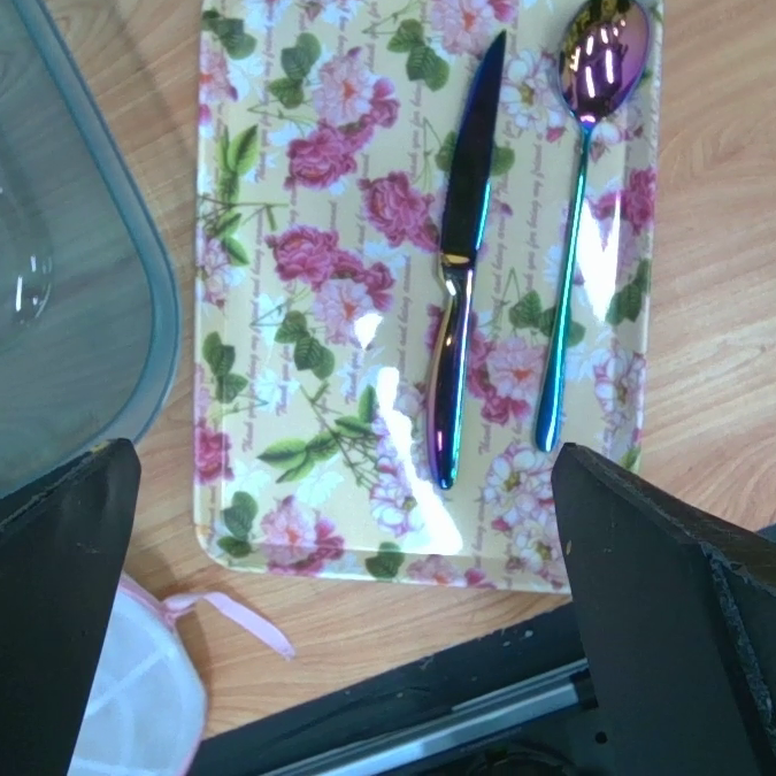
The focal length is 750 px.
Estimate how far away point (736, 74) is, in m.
0.347
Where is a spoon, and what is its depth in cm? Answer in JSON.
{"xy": [606, 38], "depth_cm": 33.6}
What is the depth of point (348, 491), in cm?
37.8
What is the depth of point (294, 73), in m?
0.367
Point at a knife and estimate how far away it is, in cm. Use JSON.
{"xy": [468, 187], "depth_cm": 35.5}
